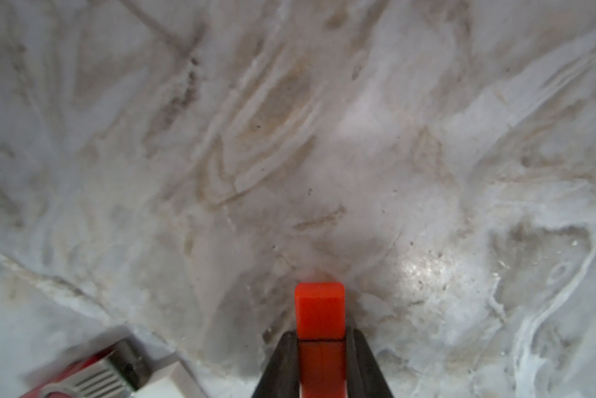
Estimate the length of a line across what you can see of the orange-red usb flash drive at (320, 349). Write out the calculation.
Actual size ≈ 1.5 cm
Edges: (299, 350), (345, 349)
Size in pixels = √((345 − 299)² + (350 − 349)²) = 46 px
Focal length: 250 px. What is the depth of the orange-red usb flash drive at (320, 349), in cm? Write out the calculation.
Distance from the camera = focal length × actual size / size in pixels = 250 × 1.5 / 46 = 8.2 cm
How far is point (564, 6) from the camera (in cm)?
6.8
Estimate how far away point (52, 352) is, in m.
0.098
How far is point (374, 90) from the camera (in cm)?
7.4
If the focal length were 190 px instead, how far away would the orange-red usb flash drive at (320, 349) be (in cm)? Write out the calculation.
Distance from the camera = focal length × actual size / size in pixels = 190 × 1.5 / 46 = 6.2 cm
